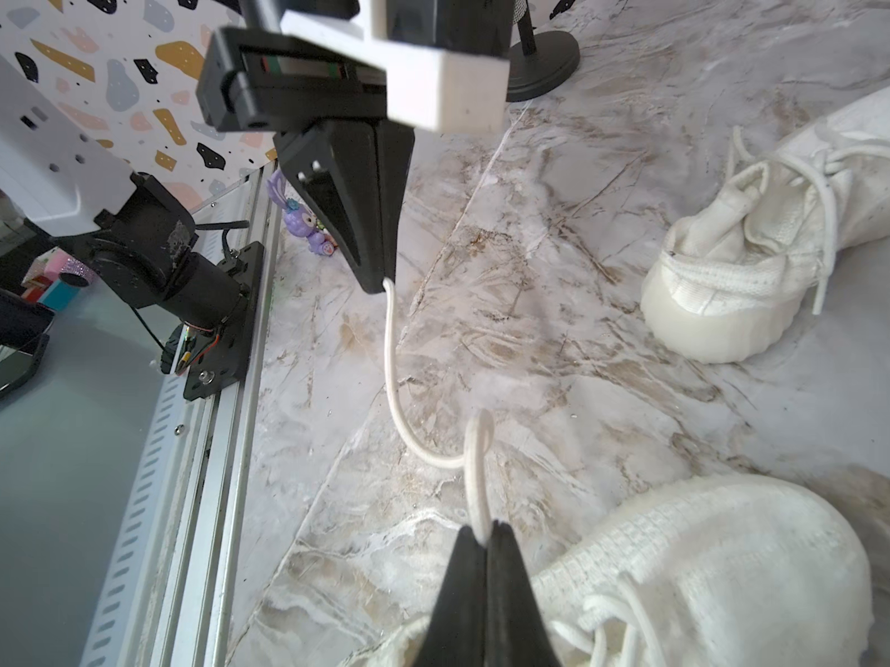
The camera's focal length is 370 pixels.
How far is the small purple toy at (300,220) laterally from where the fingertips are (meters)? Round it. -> 0.20 m to the left, approximately.
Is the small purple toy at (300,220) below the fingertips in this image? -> No.
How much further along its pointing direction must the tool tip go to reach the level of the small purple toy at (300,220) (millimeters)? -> Roughly 340 mm.
